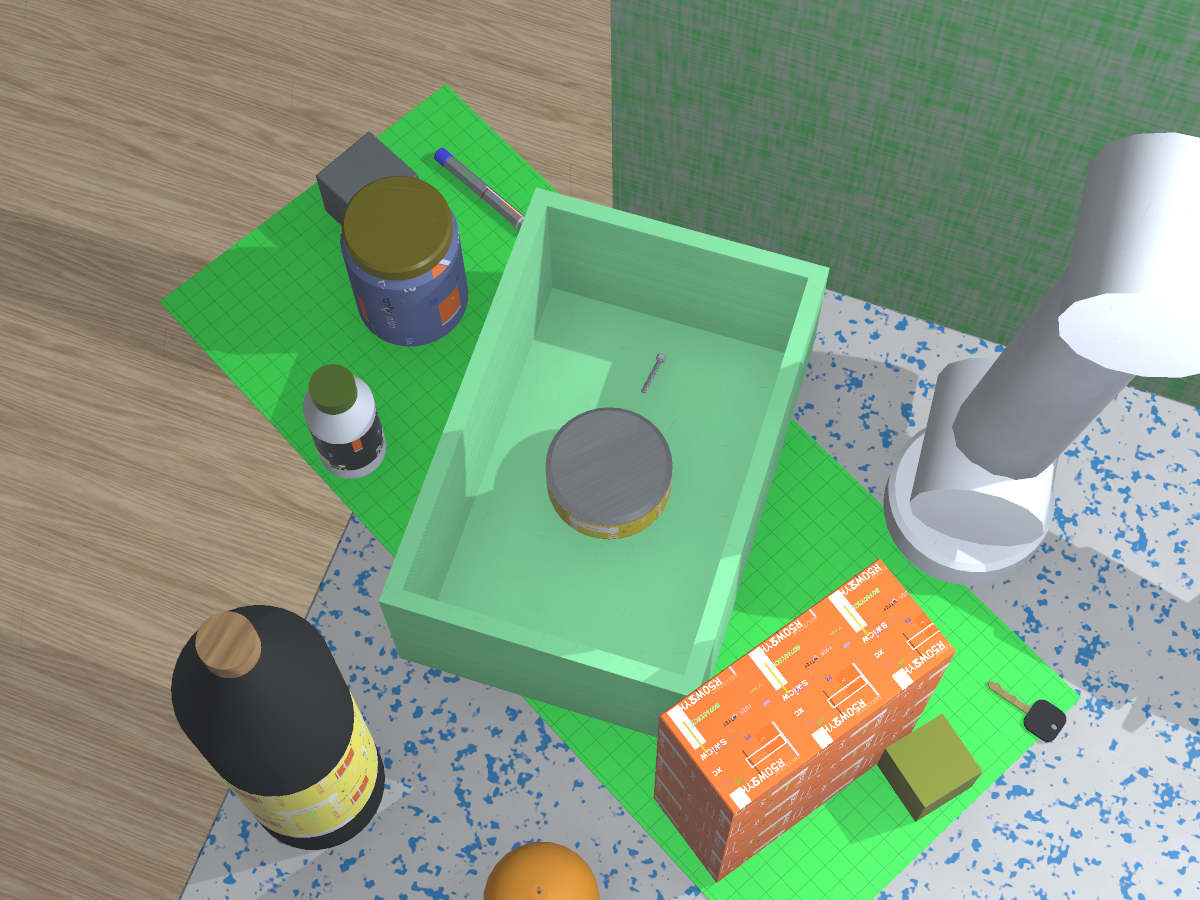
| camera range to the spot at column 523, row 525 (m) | 1.3 |
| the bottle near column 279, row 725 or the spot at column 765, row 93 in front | bottle near column 279, row 725 |
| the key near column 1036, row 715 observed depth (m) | 1.3 |
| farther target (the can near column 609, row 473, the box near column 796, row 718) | can |
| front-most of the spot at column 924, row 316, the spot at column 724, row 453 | spot at column 724, row 453 |
